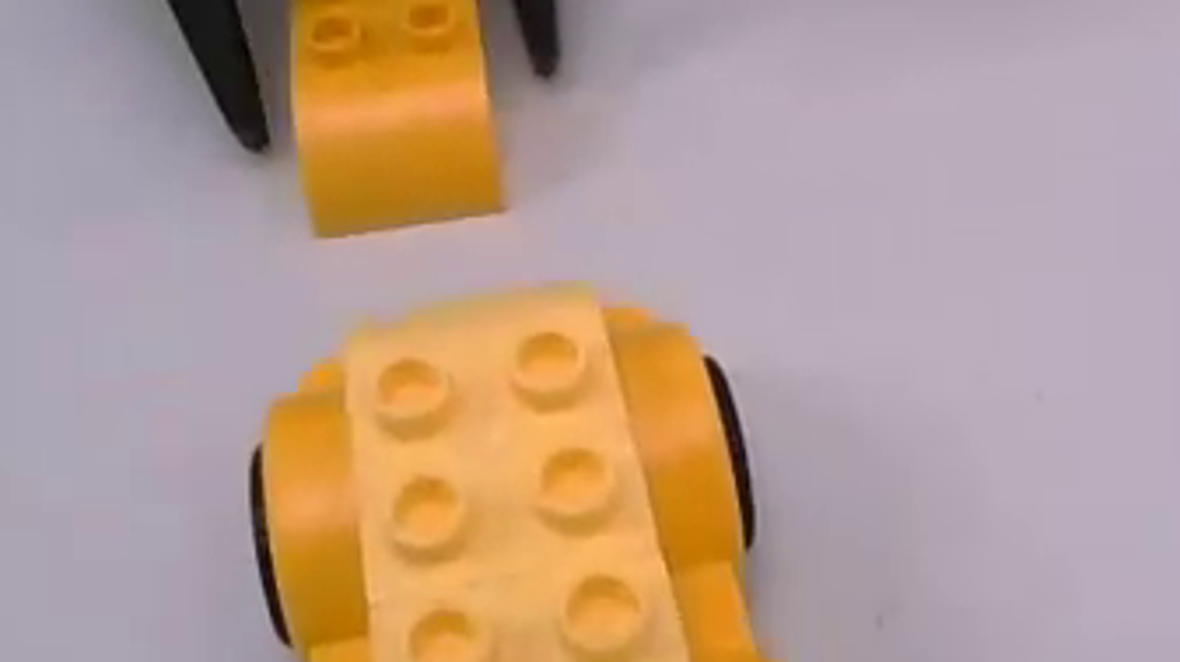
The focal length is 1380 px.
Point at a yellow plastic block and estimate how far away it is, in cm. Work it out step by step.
Pixel: (390, 50)
Edge pixels: (293, 99), (484, 72)
Apparent size = sqrt((484 - 293)^2 + (99 - 72)^2) = 193 px
Actual size ≈ 3.0 cm
Depth = focal length * actual size / apparent size = 1380 * 3.0 / 193 = 21.5 cm
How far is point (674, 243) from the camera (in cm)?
22.5
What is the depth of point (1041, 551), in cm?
18.8
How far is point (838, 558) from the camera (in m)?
0.19
